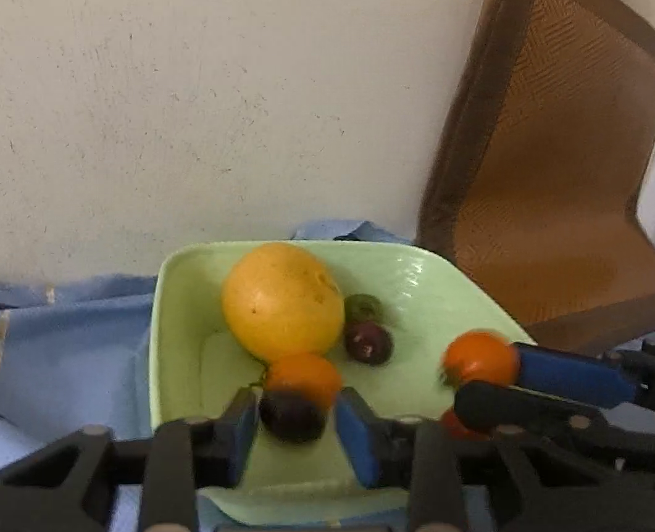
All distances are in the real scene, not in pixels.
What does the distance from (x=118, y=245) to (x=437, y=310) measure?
0.654 ft

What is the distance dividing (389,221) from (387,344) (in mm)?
122

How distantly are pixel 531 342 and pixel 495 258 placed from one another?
17.5 cm

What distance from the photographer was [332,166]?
0.996ft

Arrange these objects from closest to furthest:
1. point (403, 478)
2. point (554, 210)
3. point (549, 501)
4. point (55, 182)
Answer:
point (549, 501) < point (403, 478) < point (55, 182) < point (554, 210)

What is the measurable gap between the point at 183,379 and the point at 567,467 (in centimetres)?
16.4

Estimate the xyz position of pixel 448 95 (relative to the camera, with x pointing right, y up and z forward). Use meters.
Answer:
(0.088, 0.124, 0.310)

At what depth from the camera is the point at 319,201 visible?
314 millimetres

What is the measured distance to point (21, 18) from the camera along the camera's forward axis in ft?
0.554

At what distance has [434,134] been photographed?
32.4 centimetres

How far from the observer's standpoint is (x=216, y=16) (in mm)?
218

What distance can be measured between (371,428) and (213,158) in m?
0.199

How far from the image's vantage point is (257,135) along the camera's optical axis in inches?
10.56

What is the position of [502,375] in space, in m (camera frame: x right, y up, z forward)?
(0.066, -0.040, 0.160)

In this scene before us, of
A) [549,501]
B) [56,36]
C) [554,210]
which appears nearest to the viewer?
[549,501]

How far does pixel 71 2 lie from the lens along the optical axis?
0.178 metres

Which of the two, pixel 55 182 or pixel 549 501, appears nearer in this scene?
pixel 549 501

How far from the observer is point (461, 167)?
328 millimetres

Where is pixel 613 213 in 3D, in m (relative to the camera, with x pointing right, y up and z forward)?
(0.343, 0.067, 0.475)

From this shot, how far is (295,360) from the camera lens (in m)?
0.209

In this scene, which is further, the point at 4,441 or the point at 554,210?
the point at 554,210

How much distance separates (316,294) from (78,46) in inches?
7.10

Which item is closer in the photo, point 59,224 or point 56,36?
point 56,36
